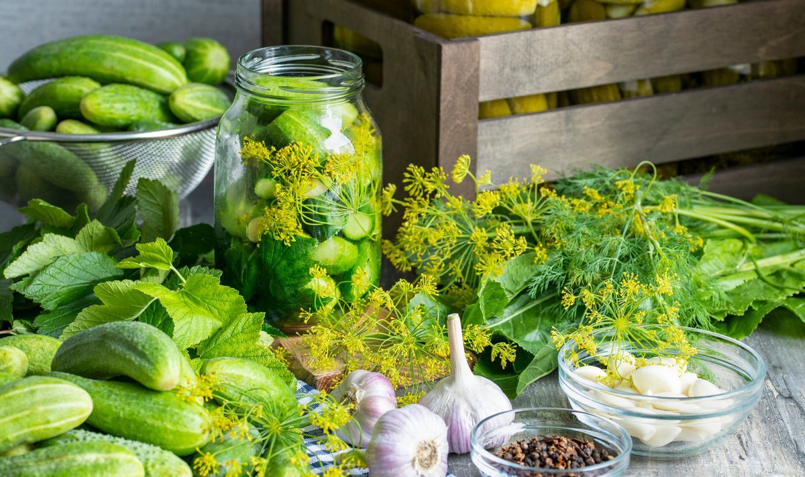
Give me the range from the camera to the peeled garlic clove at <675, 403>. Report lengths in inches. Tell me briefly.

30 in from the camera.

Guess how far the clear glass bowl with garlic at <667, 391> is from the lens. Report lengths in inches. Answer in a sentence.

I'd estimate 31 in.

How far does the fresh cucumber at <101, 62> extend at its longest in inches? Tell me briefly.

Approximately 5 in.

